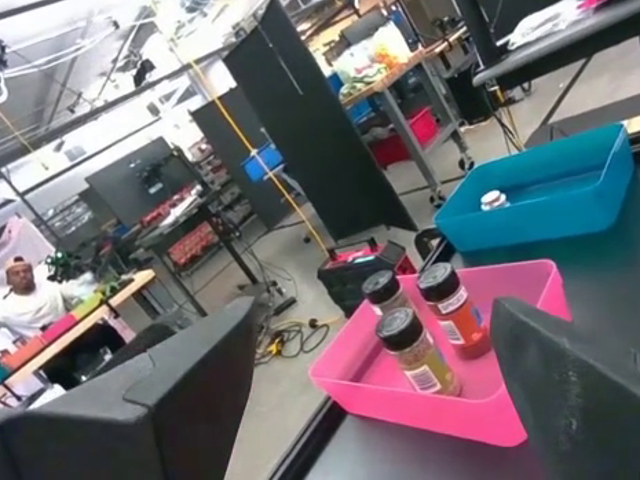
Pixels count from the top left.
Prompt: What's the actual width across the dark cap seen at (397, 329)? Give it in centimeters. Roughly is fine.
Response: Around 4 centimeters, I'd say.

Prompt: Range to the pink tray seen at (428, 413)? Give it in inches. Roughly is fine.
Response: It's 16 inches away.

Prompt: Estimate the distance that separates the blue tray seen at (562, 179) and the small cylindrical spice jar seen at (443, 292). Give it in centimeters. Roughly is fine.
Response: It's about 38 centimeters.

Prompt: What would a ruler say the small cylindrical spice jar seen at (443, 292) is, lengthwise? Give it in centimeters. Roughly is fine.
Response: Around 11 centimeters, longest side.

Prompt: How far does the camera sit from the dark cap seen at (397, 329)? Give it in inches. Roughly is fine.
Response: Estimated at 17 inches.

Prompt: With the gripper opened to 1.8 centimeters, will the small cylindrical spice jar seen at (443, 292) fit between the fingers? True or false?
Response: false

